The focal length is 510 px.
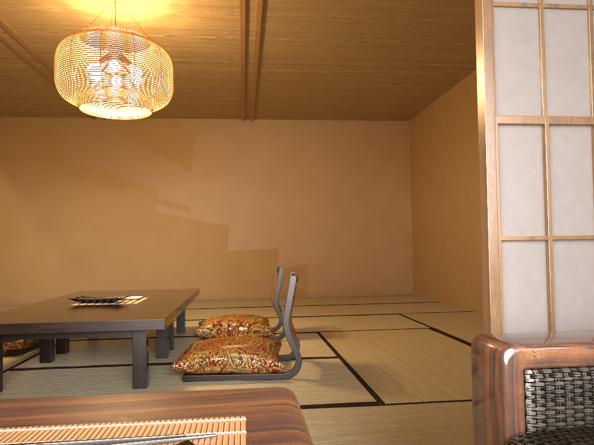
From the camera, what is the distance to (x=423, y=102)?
6450 millimetres

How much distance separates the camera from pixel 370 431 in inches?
75.4

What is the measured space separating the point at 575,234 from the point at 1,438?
2.55 meters

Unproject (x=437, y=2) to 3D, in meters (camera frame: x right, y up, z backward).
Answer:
(1.05, 1.71, -3.82)

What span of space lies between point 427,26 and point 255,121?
3.37 metres

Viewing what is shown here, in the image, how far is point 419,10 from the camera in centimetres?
394

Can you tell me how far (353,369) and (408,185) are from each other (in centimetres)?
486

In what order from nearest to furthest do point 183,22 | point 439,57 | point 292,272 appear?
point 292,272 → point 183,22 → point 439,57

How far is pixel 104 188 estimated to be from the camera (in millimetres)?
6926

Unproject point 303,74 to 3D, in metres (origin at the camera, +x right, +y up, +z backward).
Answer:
(0.07, 1.65, -5.35)

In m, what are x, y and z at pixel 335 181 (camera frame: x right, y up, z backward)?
(0.54, 0.73, -7.26)

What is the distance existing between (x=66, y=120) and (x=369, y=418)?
632cm

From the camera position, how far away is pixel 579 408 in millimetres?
826

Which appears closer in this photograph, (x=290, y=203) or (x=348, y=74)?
(x=348, y=74)

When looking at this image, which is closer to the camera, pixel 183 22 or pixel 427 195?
pixel 183 22

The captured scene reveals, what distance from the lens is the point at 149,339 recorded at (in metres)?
3.97

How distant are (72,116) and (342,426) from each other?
6238mm

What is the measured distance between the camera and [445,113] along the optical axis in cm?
609

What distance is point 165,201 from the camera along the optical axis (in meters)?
7.00

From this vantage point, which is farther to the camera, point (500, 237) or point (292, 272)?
point (292, 272)

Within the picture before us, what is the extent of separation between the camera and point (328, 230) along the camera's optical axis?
7225 millimetres

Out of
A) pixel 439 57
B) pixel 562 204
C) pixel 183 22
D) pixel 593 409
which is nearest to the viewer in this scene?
pixel 593 409

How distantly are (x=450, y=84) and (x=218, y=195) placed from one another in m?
3.31
